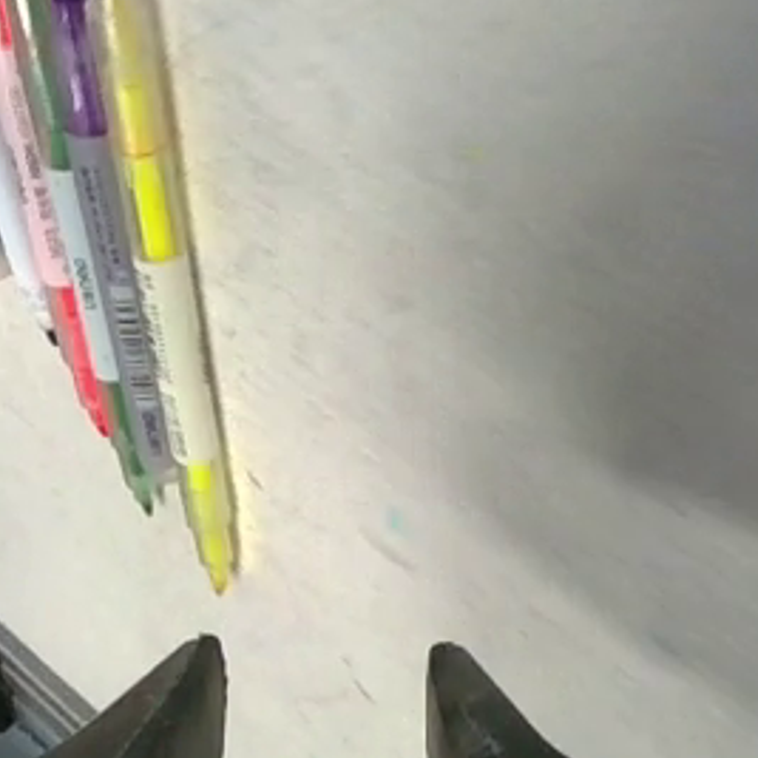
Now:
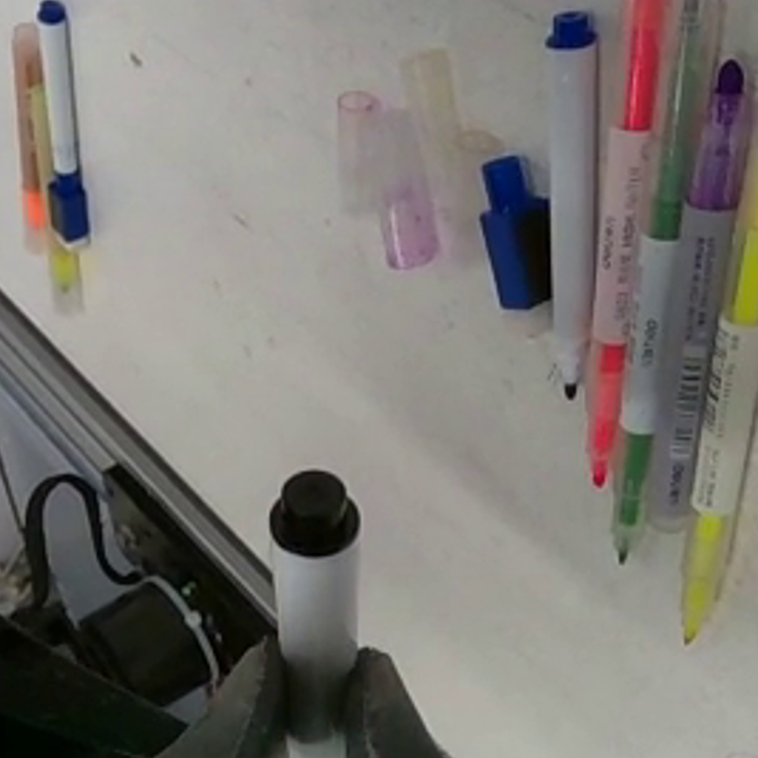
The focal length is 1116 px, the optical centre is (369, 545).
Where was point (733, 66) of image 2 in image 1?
out of view
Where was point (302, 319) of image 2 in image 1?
out of view
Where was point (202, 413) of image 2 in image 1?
out of view
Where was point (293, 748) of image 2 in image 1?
moved
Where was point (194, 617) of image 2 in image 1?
out of view
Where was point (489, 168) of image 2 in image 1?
out of view
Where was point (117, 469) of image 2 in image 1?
out of view
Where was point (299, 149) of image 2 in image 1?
out of view
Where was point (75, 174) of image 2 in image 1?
out of view
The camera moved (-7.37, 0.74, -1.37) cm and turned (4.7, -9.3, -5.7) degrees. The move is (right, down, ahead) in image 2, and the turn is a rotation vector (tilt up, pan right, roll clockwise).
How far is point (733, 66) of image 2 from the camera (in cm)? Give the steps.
In image 1: out of view, so can't triangulate
Depth ≈ 19.3 cm
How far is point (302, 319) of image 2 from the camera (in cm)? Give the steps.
In image 1: out of view, so can't triangulate
Depth ≈ 37.1 cm
